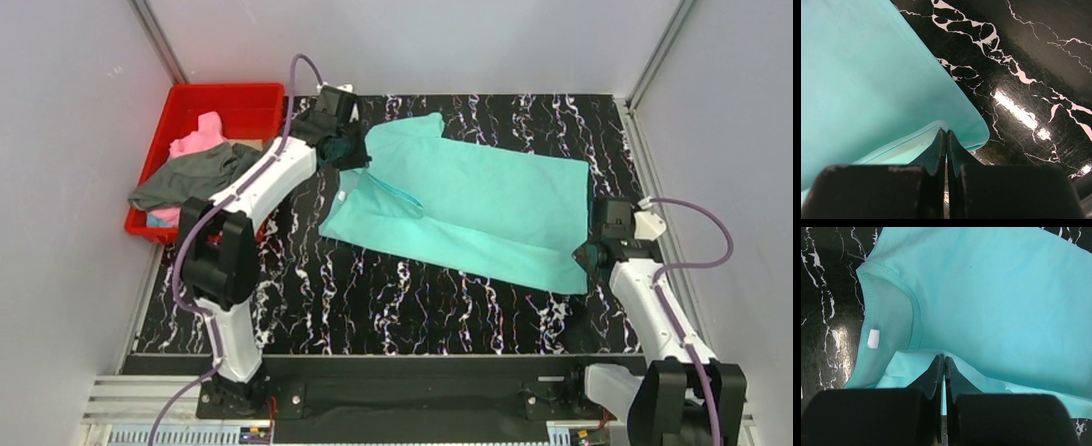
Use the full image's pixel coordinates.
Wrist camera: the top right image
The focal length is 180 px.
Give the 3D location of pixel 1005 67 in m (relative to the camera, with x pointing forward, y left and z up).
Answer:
(0.192, -0.062, 0.047)

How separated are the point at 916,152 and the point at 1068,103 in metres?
0.182

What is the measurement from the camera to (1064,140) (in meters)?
0.200

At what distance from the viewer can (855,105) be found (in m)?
0.235

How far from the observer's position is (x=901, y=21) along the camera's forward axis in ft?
0.652

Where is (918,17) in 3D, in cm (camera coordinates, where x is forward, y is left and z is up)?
(19.5, 3.2, 10.3)

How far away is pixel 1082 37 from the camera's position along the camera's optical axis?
172mm

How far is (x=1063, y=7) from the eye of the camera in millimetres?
169

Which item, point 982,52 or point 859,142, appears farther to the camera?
point 859,142

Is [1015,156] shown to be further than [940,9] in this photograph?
Yes

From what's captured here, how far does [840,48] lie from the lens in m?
0.220

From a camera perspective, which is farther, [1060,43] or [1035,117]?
[1035,117]

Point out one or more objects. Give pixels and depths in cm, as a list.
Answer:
- teal t-shirt (860, 82): 22.6 cm

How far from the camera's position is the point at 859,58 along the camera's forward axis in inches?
8.61

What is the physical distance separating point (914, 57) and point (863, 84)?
77mm

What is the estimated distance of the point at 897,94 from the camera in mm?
221

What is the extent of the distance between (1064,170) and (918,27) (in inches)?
9.31

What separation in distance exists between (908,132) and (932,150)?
138 mm
